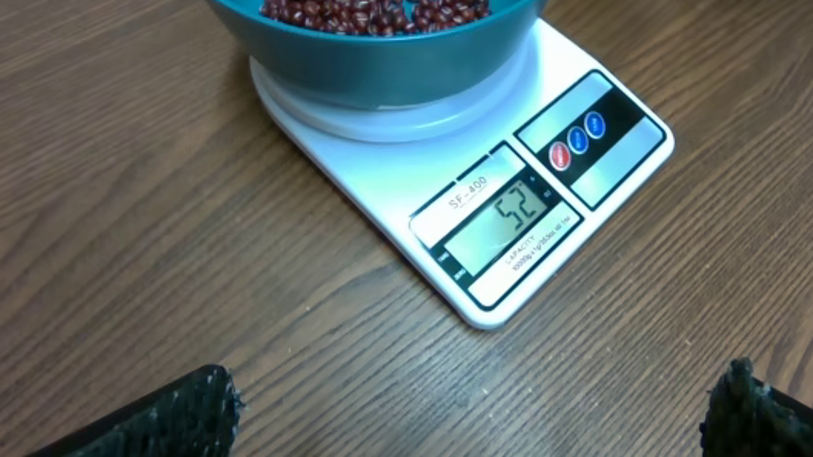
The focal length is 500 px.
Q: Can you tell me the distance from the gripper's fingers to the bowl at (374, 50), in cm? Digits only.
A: 12.1
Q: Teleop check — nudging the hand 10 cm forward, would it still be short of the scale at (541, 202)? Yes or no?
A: yes
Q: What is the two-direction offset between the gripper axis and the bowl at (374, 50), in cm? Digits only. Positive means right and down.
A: (-3.6, -4.9)
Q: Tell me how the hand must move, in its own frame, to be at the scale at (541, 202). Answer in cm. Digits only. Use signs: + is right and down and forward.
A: (2.9, 2.6, 14.8)
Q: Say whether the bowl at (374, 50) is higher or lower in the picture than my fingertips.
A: higher
